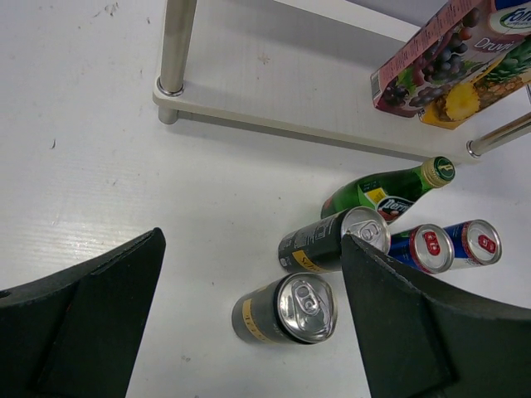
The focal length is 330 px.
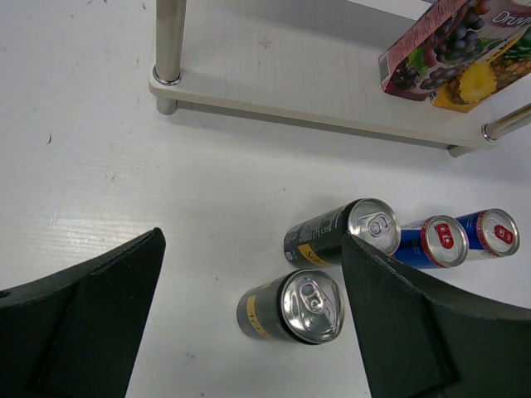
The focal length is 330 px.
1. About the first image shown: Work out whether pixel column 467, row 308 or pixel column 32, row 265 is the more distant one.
pixel column 32, row 265
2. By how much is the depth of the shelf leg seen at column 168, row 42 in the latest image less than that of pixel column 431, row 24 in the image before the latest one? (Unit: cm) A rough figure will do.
8
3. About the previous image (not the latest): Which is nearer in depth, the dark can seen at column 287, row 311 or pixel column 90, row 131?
dark can seen at column 287, row 311
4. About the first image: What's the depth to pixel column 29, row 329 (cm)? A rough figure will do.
7
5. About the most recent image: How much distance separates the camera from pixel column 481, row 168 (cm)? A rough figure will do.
55
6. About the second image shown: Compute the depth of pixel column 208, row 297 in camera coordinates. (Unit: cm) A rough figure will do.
36
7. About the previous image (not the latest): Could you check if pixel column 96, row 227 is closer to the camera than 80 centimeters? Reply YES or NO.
YES
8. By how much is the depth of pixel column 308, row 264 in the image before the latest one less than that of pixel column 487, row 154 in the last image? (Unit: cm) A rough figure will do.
21
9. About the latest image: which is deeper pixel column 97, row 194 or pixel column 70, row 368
pixel column 97, row 194
